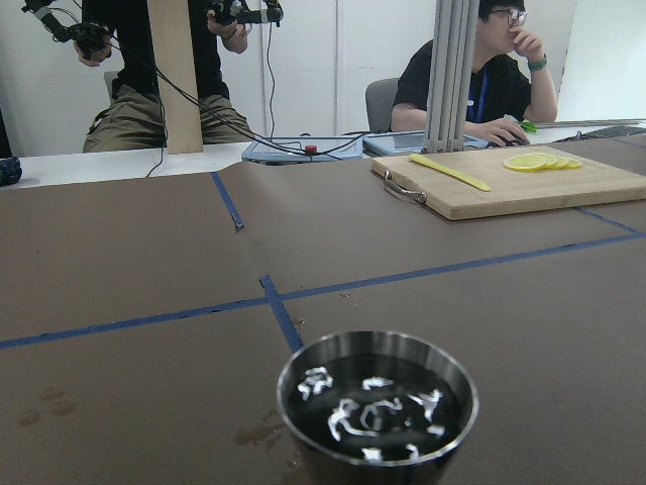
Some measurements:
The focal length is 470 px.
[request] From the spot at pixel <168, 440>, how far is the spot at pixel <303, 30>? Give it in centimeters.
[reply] 258.8 cm
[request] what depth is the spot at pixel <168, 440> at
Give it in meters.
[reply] 0.248 m
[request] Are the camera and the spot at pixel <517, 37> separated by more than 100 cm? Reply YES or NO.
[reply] YES
